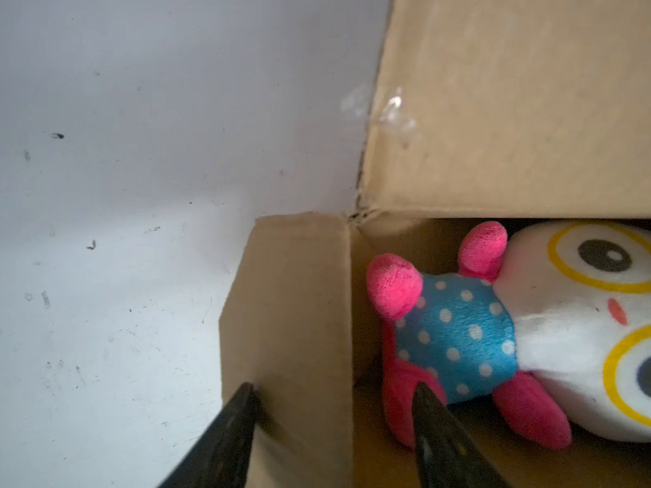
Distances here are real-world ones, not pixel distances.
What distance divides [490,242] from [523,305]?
1.52 inches

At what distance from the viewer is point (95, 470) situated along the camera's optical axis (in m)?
0.217

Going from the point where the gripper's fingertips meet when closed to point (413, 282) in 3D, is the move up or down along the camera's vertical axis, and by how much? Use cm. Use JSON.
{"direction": "up", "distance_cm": 2.9}

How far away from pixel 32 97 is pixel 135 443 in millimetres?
249

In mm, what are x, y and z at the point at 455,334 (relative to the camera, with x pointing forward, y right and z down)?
(157, 75, 49)

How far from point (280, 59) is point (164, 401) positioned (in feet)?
0.881

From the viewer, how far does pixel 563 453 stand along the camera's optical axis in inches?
5.79

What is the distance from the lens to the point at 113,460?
0.218 meters

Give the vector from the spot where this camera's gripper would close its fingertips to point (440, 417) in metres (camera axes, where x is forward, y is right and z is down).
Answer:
(-0.020, 0.030, -0.004)

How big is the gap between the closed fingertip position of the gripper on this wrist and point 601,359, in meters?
0.145

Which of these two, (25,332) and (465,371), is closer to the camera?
(465,371)

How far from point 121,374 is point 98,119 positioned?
0.179 metres

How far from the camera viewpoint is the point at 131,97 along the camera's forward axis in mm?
205

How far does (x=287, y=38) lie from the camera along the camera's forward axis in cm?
21.7

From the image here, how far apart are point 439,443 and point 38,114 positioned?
0.296 meters

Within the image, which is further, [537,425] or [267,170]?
[267,170]

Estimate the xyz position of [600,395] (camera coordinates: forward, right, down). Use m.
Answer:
(0.140, 0.143, 0.074)

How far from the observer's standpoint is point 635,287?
0.135 metres

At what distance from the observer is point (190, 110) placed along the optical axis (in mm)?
211

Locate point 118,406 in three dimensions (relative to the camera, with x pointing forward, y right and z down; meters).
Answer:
(0.216, -0.158, 0.116)

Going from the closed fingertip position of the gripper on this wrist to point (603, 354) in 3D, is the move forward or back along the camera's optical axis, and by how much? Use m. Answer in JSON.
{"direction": "forward", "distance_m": 0.041}

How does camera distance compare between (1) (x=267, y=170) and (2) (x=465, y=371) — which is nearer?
(2) (x=465, y=371)

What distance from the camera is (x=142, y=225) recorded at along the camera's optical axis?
21.0 centimetres

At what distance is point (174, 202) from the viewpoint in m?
0.212

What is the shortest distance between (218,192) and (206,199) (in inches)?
0.40
